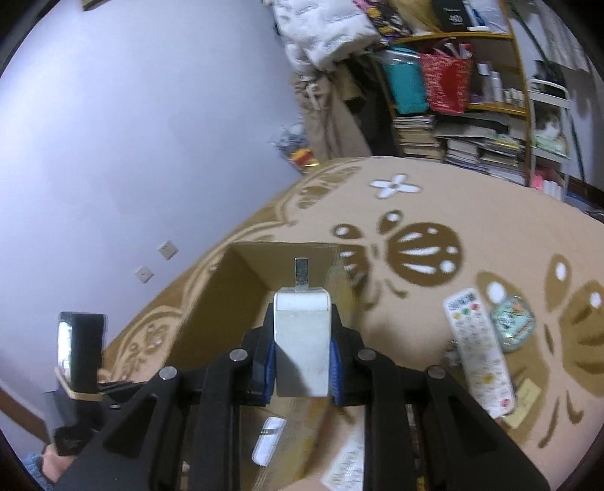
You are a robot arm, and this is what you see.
how far point (277, 147) from point (199, 276)
A) 95 centimeters
B) 164 centimeters
C) 56 centimeters
A)
Along the viewing direction, how far away is point (277, 147)?
A) 120 centimeters
B) 49 centimeters
C) 76 centimeters
A)
How far is point (399, 147) from where the picture was taken?
A) 177 centimeters
B) 104 centimeters
B)
